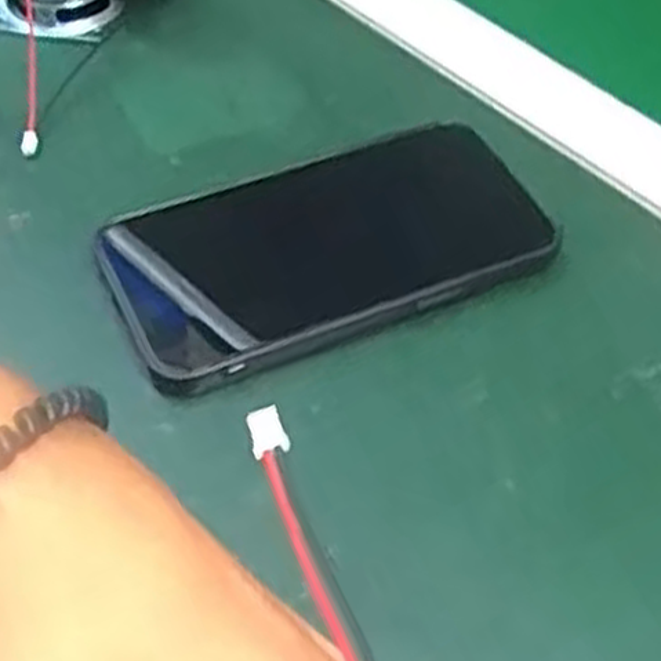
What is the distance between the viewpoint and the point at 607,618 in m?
0.28

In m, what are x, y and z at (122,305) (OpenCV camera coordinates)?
(-0.066, -0.008, 0.335)

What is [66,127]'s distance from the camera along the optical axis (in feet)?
1.28

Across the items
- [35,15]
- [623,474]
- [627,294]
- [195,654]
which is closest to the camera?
[195,654]

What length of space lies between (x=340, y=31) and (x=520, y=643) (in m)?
0.27

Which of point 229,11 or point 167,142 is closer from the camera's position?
point 167,142

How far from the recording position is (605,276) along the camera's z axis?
36.3cm

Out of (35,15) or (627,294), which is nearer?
(627,294)

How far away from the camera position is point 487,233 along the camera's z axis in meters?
0.37

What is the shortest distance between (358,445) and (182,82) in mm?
181

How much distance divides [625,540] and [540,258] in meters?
0.10

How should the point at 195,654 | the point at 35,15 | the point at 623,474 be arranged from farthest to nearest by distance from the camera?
the point at 35,15 → the point at 623,474 → the point at 195,654

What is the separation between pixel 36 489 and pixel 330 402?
0.17 metres

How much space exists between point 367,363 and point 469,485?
0.05m

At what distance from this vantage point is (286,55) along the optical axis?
42.6 centimetres

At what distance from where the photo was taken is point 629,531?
0.30m

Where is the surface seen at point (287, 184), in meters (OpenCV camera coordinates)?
(-0.015, -0.051, 0.374)

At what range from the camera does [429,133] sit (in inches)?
15.28

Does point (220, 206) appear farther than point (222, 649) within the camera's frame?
Yes

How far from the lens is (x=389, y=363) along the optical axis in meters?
0.33

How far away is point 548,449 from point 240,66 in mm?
201

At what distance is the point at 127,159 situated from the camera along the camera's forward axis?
14.96 inches

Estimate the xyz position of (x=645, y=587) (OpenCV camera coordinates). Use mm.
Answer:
(86, 70, 286)
